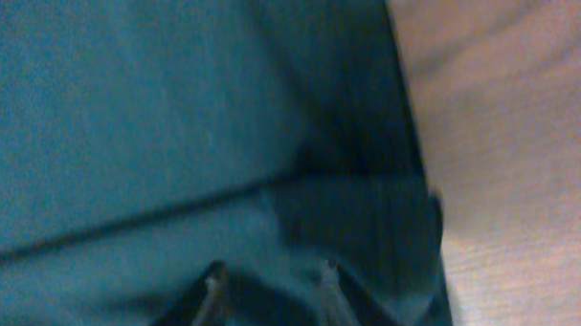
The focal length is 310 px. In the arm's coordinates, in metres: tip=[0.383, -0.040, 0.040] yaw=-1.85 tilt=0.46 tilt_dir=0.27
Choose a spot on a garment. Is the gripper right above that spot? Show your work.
Garment: pixel (190, 124)
Spot straight below the gripper: (297, 244)
Gap right in the picture ≈ -0.055 m
Gap up in the picture ≈ 0.055 m
Picture right, in the arm's axes = (cos(yaw), sin(yaw)) = (cos(-1.85), sin(-1.85)) = (-0.276, -0.961)
Picture up, in the arm's axes = (-sin(yaw), cos(yaw)) = (0.961, -0.276)
Move = gap right · picture right + gap up · picture up = -0.055 · (-0.276, -0.961) + 0.055 · (0.961, -0.276) = (0.068, 0.038) m
Goal = tip + move = (0.383, -0.040) + (0.068, 0.038) = (0.451, -0.002) m
Length of the move = √(0.068² + 0.038²) = 0.078 m
Lined up (within 0.02 m)? 0.078 ≥ 0.02, so no
